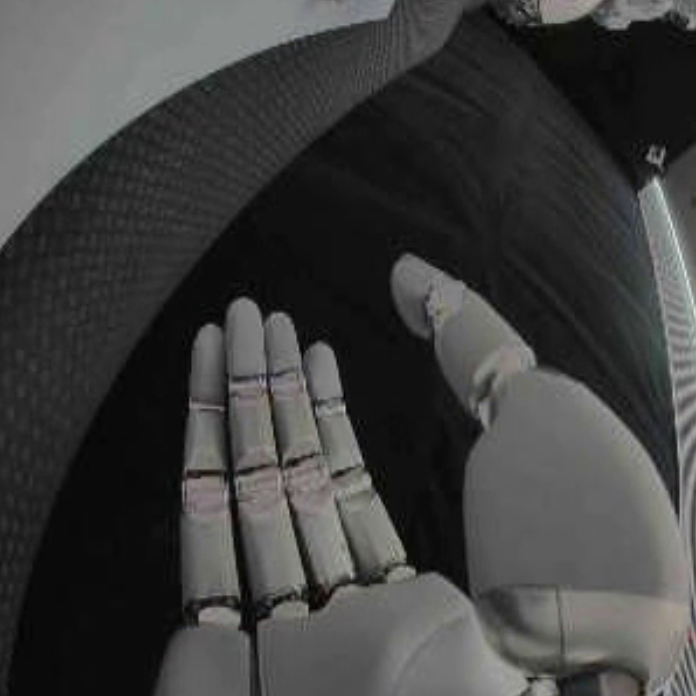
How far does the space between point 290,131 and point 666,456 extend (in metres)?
1.741

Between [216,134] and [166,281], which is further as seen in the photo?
[166,281]

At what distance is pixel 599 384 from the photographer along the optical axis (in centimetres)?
87.9

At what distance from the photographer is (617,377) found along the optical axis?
93.8 cm

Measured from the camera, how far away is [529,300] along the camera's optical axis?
88.5cm

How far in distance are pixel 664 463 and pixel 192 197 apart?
174.3 centimetres

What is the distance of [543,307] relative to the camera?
899 millimetres

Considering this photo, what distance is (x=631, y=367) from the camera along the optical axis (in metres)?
1.000

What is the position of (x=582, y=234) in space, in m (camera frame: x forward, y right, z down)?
(1.170, 1.065, -0.466)

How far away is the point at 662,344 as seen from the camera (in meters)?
1.200

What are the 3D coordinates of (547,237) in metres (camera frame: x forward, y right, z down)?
(1.045, 0.762, -0.375)

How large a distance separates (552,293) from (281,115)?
3.386ft

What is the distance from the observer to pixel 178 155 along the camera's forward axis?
0.171 metres

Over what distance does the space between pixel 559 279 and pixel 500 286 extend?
1.154 ft

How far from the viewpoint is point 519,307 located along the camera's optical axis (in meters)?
0.860

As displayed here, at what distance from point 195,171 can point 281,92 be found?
9.0 cm

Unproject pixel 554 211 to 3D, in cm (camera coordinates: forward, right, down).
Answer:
(113.5, 87.1, -51.1)

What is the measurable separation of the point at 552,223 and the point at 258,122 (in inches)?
50.74

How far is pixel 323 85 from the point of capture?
0.285 metres
